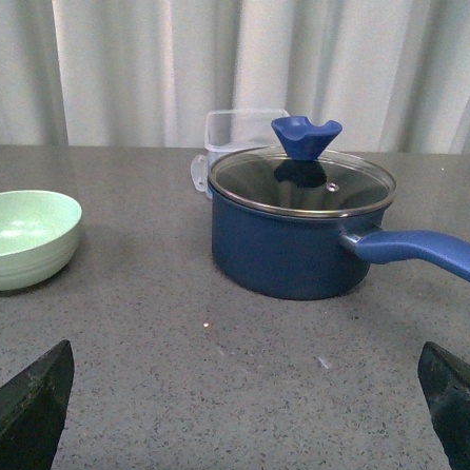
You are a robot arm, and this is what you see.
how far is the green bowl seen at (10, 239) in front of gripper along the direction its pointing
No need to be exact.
311 mm
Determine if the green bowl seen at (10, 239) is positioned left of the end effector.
yes
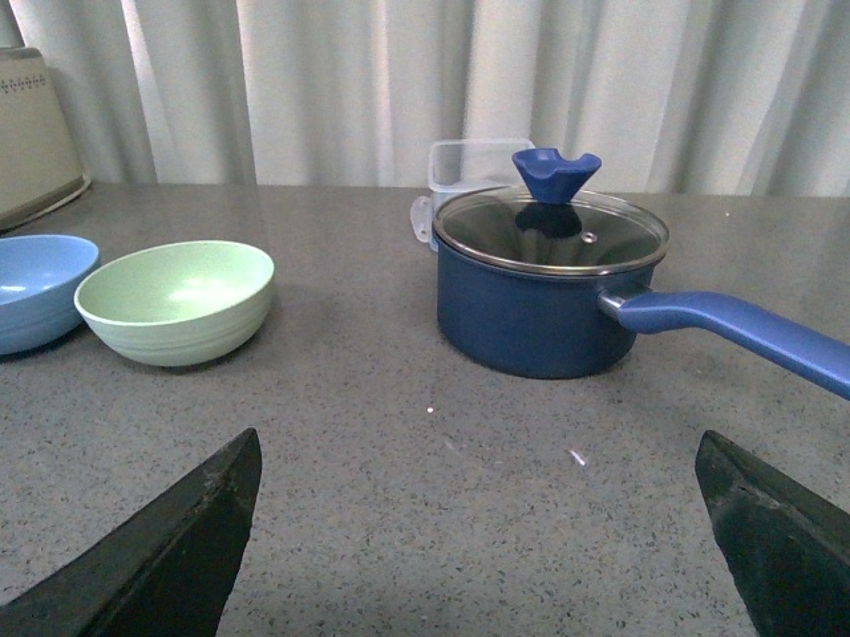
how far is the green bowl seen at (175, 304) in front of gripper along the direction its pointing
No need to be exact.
309 mm
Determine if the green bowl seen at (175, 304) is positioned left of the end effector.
yes
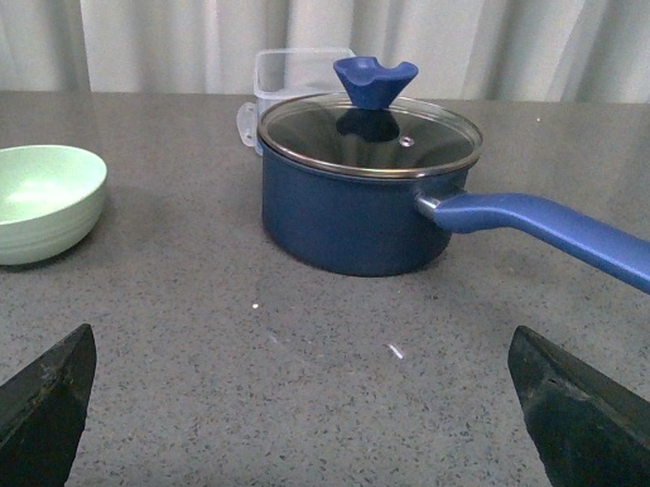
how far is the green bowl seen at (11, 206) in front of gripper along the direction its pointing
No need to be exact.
308 mm
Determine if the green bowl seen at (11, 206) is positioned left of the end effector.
yes
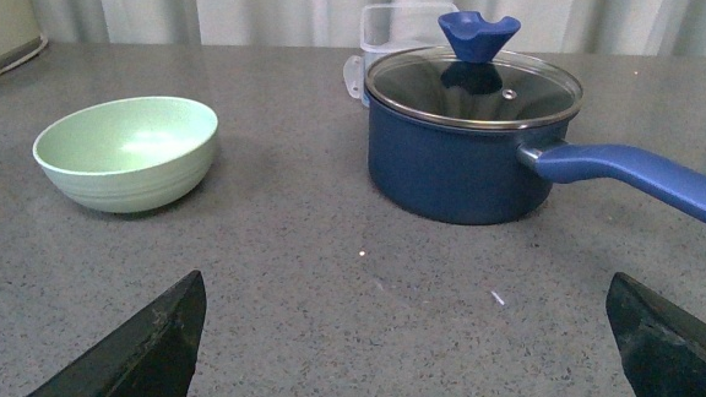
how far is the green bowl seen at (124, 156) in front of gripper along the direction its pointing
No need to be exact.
307 mm
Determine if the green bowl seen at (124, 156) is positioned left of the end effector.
yes
